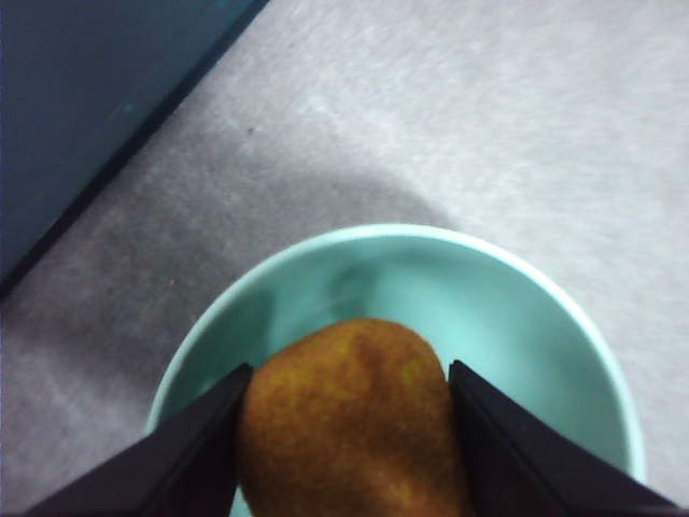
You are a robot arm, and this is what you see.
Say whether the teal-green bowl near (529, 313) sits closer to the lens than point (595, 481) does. No
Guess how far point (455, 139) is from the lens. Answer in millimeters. Point (455, 139) sits about 182 millimeters away.
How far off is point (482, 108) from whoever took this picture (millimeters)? It's 183 millimeters away.
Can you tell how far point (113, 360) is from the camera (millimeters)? 167 millimeters from the camera.
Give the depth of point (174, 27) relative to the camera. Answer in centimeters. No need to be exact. 17 centimeters or so.
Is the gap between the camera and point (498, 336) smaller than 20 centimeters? Yes
